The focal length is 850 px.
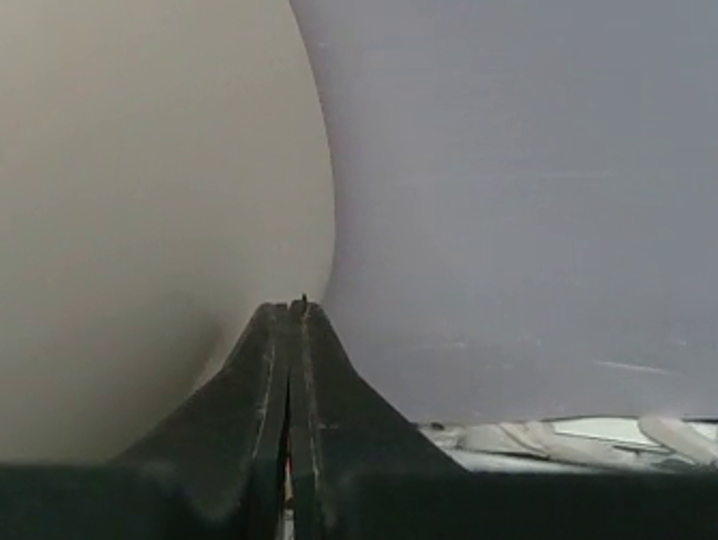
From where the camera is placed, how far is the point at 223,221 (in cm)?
16.9

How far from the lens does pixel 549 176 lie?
19.5cm

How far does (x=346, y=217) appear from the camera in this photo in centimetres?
22.3

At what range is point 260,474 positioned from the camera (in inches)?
3.04

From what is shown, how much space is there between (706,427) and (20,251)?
0.632 ft

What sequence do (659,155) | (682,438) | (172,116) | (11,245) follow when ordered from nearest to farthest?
(11,245) < (172,116) < (659,155) < (682,438)

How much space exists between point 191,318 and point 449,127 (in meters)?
0.072

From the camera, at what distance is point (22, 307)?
13.1cm

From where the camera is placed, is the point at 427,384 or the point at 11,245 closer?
the point at 11,245

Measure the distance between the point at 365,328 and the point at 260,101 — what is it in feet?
0.321

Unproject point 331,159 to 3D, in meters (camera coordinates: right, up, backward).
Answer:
(-0.007, 0.027, -0.208)

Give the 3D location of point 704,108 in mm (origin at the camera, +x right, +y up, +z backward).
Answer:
(68, 32, -170)

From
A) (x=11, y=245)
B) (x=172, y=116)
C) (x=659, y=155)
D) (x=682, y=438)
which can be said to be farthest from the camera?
(x=682, y=438)

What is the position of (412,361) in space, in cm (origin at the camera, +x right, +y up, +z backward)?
(1.6, -2.7, -25.5)

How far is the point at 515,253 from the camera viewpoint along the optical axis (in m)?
0.216

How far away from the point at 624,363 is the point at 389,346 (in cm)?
6.6

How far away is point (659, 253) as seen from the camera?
20.3cm

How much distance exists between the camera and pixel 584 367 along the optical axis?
0.787 ft

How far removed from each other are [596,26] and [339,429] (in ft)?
0.349

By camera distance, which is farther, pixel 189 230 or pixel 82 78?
pixel 189 230

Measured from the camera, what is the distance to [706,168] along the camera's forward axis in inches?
7.12

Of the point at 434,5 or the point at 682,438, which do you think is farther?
the point at 682,438

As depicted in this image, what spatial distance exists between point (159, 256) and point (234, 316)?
0.028 meters
